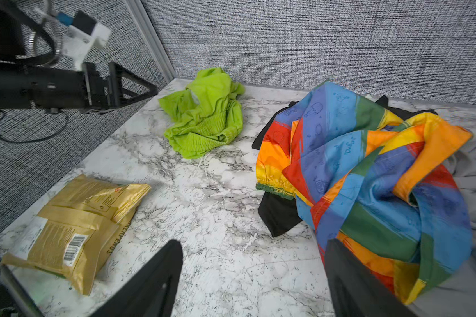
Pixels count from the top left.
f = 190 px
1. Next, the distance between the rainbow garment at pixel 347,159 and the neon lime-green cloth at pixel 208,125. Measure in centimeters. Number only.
34.2
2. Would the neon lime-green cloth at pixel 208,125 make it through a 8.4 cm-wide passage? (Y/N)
N
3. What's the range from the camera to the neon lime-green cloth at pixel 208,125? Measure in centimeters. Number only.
49.6
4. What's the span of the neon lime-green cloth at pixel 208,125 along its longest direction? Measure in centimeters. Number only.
29.7
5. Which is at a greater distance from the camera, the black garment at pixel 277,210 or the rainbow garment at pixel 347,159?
black garment
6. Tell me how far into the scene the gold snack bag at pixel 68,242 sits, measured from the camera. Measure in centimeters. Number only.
33.2
